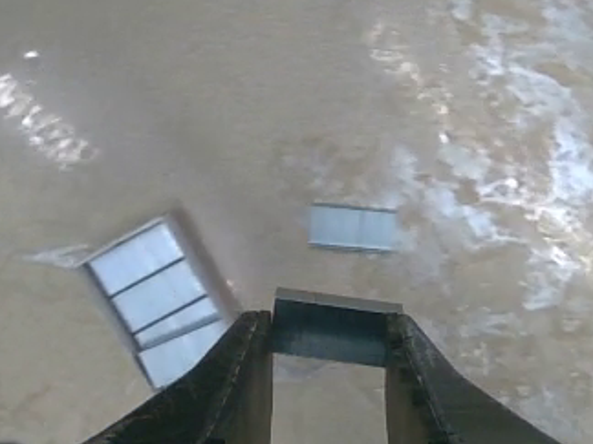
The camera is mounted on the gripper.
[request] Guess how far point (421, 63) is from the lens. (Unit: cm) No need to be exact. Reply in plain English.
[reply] Point (421, 63) appears at a camera distance of 21 centimetres.
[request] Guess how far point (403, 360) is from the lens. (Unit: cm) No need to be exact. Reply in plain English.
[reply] Point (403, 360) appears at a camera distance of 11 centimetres.
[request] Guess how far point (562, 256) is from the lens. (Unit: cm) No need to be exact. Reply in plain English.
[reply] Point (562, 256) appears at a camera distance of 21 centimetres.
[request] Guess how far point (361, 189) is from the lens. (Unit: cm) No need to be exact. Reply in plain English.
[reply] Point (361, 189) appears at a camera distance of 21 centimetres.
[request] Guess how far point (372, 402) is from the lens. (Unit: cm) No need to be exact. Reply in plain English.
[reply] Point (372, 402) appears at a camera distance of 22 centimetres.
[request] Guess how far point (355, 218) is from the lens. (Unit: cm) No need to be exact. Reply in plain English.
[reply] Point (355, 218) appears at a camera distance of 21 centimetres.
